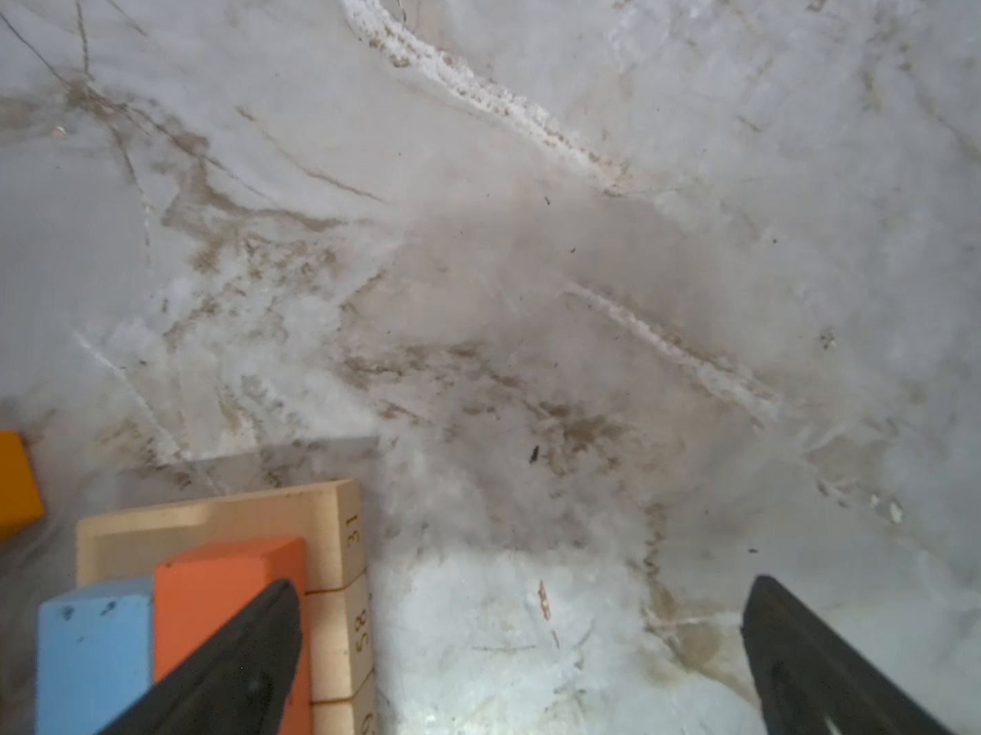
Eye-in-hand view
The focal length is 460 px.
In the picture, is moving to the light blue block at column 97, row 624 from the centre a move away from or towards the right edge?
away from

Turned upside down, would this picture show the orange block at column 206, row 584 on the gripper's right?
yes

